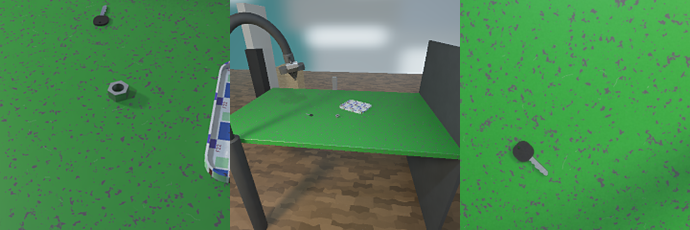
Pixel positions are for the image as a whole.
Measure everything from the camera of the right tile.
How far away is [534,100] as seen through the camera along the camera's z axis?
14.02 inches

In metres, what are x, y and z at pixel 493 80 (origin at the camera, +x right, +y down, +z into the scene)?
(-0.100, -0.043, 0.353)

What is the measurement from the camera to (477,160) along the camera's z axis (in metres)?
0.38

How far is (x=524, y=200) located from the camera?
386 millimetres

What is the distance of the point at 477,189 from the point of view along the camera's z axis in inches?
15.20

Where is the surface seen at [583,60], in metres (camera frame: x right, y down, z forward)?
(0.008, -0.063, 0.344)

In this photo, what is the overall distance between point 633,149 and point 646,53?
0.11 m

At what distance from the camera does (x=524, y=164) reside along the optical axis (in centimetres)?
37.5

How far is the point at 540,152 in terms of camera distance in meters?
0.37

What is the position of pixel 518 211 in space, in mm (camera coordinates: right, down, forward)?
(-78, 133, 391)

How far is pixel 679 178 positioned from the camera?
0.37m

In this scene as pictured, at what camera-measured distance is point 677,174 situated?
369 mm

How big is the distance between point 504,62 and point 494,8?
0.06 meters

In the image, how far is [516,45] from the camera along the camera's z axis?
0.34 meters
